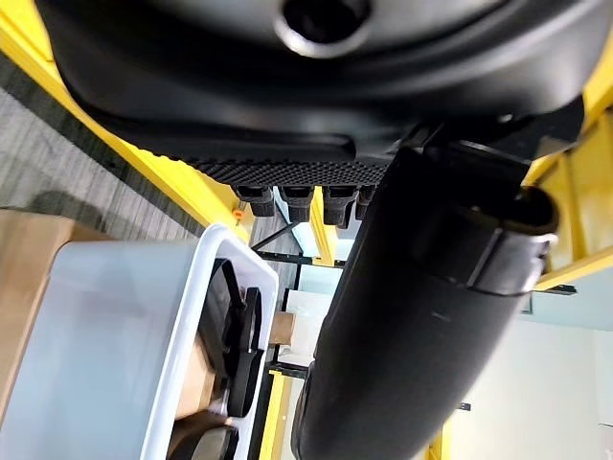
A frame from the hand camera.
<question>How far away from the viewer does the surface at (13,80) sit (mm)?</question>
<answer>533</answer>
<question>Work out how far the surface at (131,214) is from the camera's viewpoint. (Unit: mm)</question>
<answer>856</answer>
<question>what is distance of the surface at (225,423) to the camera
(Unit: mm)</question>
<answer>563</answer>
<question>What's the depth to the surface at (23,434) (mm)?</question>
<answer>424</answer>
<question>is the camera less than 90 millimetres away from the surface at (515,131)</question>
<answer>Yep.</answer>
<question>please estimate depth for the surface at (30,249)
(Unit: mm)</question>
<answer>507</answer>
